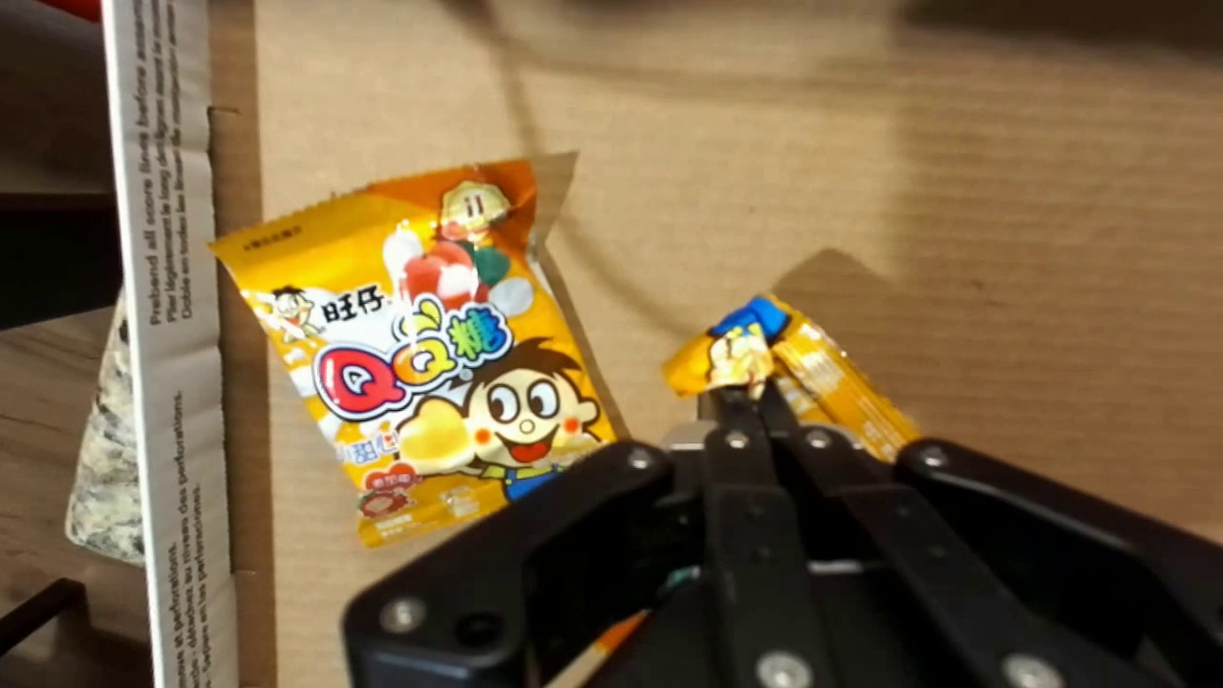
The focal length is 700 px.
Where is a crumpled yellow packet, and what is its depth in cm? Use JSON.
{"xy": [803, 358], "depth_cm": 16.2}
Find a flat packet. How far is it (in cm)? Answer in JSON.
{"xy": [421, 354], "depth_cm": 20.3}
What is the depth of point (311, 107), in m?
0.209
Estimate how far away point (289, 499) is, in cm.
23.5
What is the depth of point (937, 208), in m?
0.220
